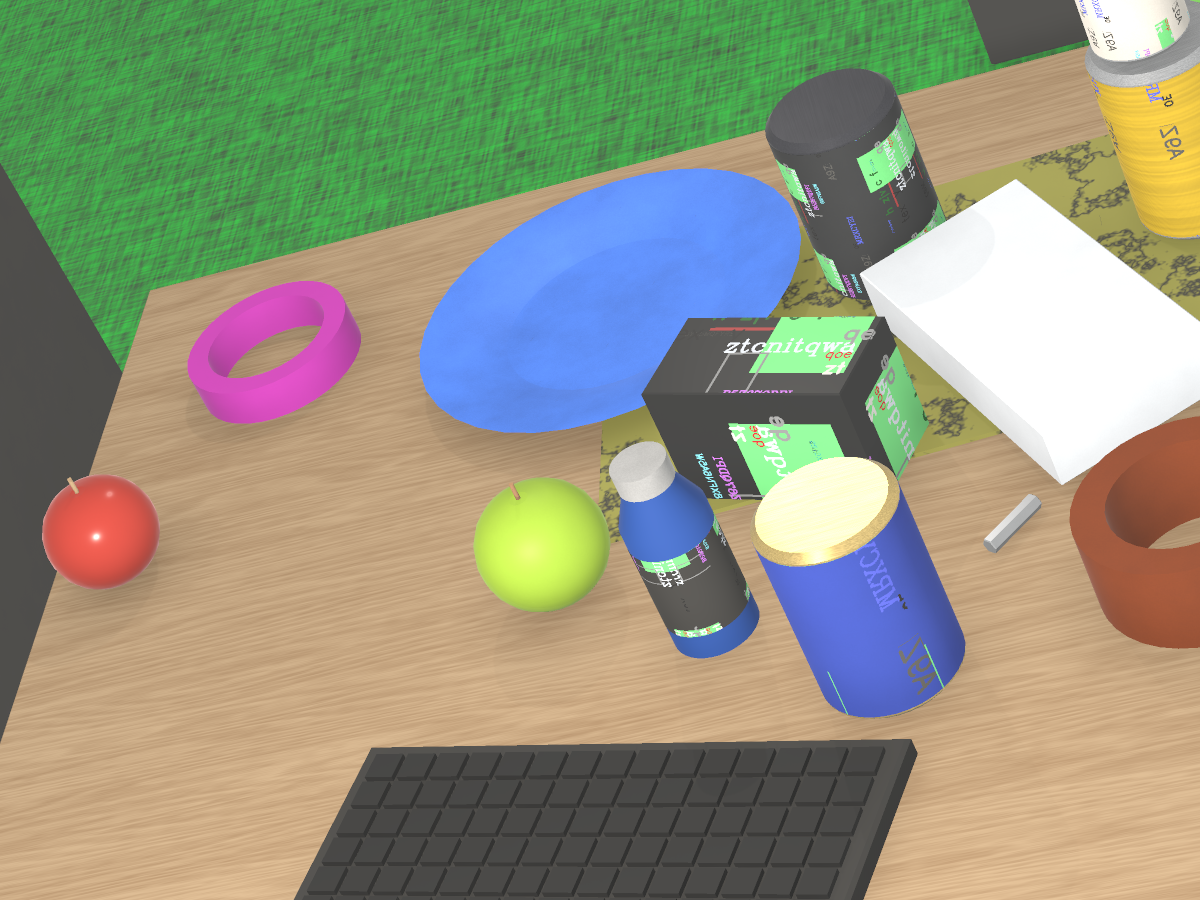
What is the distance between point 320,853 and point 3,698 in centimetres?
39.2

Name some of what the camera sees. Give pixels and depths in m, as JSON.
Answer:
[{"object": "can", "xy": [852, 172], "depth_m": 1.925}, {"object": "bottle", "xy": [681, 554], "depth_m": 1.765}]

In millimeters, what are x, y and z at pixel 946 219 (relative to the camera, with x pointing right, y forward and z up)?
(192, 1992, 128)

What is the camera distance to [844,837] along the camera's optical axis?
64.72 inches

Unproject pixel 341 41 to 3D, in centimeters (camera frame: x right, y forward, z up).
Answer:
(-28.8, 400.0, 45.5)

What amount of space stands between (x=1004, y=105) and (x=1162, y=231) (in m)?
0.200

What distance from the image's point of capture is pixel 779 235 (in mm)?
2041

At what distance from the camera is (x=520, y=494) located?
185.7 centimetres

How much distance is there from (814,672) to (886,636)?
5.4 centimetres

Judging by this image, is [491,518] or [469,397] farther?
[469,397]

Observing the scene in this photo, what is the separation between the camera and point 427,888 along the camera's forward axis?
1.725 meters

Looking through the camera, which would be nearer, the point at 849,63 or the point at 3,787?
the point at 3,787

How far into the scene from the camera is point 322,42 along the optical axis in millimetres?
4015

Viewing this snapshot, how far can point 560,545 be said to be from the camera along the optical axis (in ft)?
6.035

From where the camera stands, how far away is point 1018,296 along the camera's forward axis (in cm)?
187.5

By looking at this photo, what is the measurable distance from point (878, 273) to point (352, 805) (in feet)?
1.353

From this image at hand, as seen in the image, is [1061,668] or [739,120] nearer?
[1061,668]

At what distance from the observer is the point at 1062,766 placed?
165.1cm
